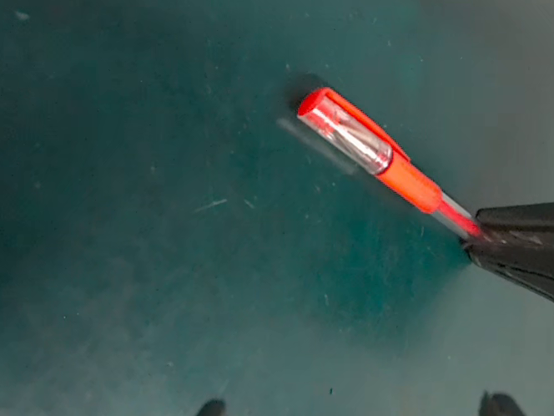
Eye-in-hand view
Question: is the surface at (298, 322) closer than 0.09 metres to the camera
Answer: nope

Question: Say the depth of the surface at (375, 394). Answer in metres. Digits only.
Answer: 0.193

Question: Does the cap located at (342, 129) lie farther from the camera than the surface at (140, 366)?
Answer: yep

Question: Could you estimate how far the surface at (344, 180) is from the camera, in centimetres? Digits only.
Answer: 17.8

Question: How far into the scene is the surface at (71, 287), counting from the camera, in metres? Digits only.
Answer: 0.133

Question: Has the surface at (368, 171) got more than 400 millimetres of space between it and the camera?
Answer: nope

